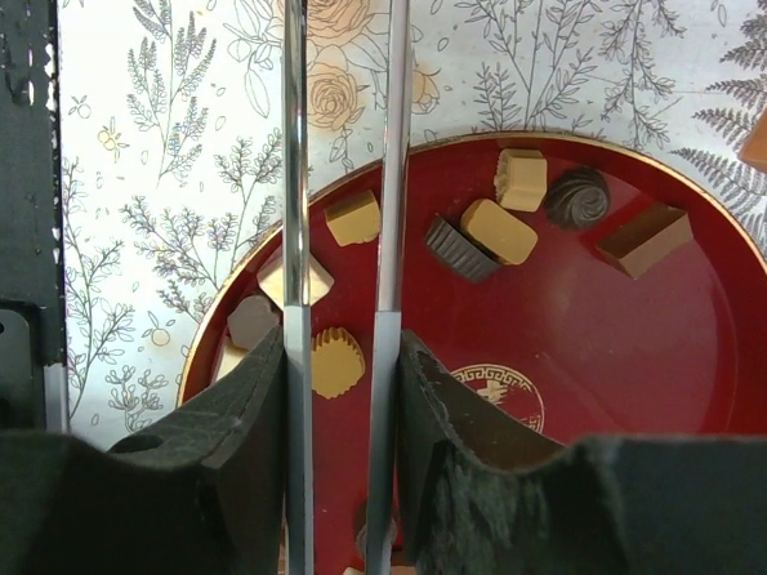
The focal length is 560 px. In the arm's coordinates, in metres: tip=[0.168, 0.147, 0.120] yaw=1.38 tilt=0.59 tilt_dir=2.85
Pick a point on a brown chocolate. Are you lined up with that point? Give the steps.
Brown chocolate: pixel (578, 200)
Where the gripper would land: (330, 243)
Gap right in the picture ≈ 0.107 m
Gap up in the picture ≈ 0.020 m
Picture right, in the arm's axes = (cos(yaw), sin(yaw)) = (cos(1.38), sin(1.38)) = (0.190, 0.982)
Picture up, in the arm's axes = (-sin(yaw), cos(yaw)) = (-0.982, 0.190)
Move = gap right × picture right + gap up × picture up = 0.107 × (0.190, 0.982) + 0.020 × (-0.982, 0.190) = (0.001, 0.109) m
Goal = tip + move = (0.168, 0.147) + (0.001, 0.109) = (0.169, 0.256) m
Length of the move = √(0.001² + 0.109²) = 0.109 m
Lined up (within 0.02 m)? 0.109 ≥ 0.02, so no
